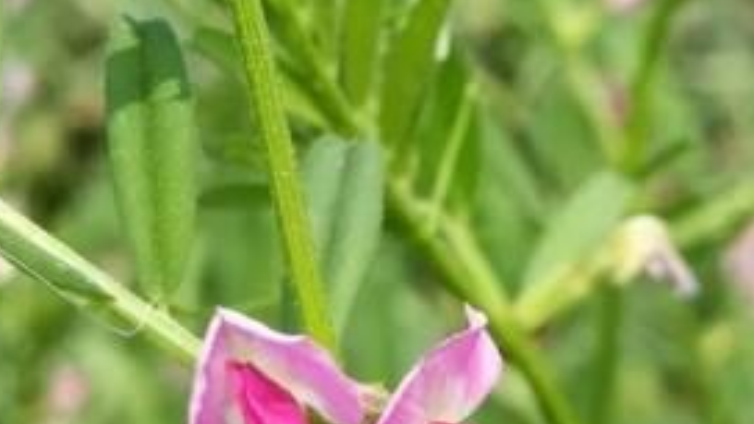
Prompt: gripper aperture needed for the narrow leaf at (153, 151) (cm)?
Response: I'd say 0.7 cm.

Prompt: What's the end-to-end length of the narrow leaf at (153, 151) (cm)?
Response: Best guess, 2.2 cm.

Prompt: Say the depth of the narrow leaf at (153, 151). Answer in cm.
Response: I'd say 29.1 cm.

